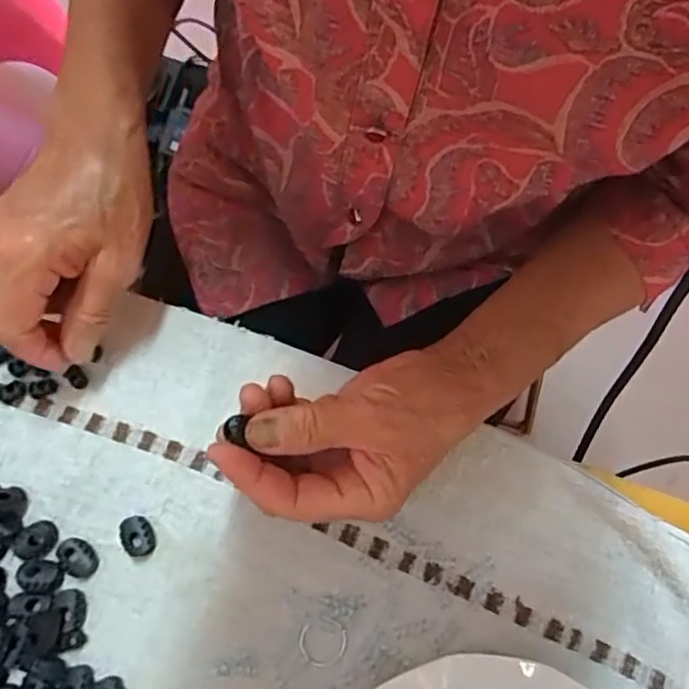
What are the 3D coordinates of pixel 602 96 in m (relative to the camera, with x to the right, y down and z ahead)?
(0.111, -0.106, 0.262)

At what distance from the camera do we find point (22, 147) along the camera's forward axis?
0.929m

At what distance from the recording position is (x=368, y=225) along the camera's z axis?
0.395 meters

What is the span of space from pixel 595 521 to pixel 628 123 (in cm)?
21.5

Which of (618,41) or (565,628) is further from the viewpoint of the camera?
(565,628)

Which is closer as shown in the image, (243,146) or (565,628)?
(565,628)

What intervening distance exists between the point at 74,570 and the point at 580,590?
0.908 ft

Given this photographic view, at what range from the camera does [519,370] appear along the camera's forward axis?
0.333 m

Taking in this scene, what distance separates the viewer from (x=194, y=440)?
38.4 cm

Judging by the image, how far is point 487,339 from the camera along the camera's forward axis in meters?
0.338

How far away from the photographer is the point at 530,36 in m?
0.253

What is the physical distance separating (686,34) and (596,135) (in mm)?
55

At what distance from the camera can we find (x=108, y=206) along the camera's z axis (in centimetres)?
33.8

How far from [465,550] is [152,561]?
17.4cm

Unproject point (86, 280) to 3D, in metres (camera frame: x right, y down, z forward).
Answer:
(-0.134, -0.033, 0.353)

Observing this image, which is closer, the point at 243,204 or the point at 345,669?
the point at 345,669

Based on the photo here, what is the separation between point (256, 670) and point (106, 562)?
0.103 metres

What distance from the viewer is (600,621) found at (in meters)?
0.331

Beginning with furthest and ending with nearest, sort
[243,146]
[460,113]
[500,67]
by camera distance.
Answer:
[243,146] > [460,113] > [500,67]

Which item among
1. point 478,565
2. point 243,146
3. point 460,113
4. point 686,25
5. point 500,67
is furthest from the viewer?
point 243,146

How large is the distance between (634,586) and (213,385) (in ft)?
0.880

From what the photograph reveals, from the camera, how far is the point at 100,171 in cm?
34.0

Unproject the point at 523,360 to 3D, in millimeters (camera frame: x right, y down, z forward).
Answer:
(97, 9, 334)
